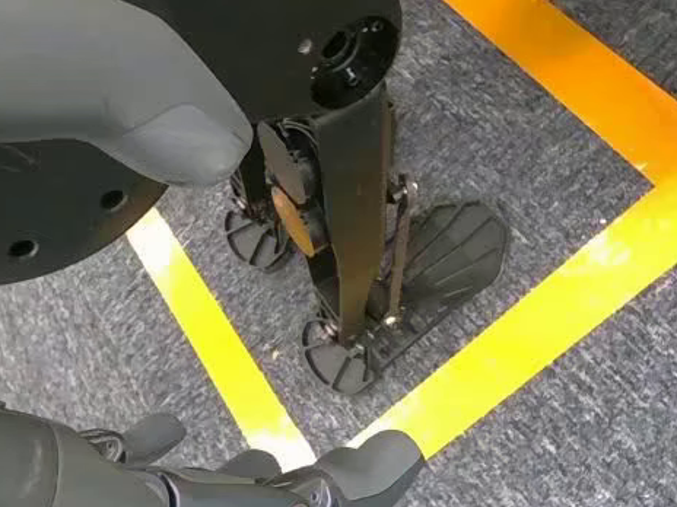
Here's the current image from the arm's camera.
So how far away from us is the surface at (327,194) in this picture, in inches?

16.5 inches

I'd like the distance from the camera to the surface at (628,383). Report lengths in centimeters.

63.7 centimeters

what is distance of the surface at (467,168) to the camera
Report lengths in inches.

30.3 inches

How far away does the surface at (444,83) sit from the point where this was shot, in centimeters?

81.5 centimeters

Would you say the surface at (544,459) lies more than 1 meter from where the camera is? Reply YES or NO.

NO

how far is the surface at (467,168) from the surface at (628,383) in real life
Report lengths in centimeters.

29.1 centimeters

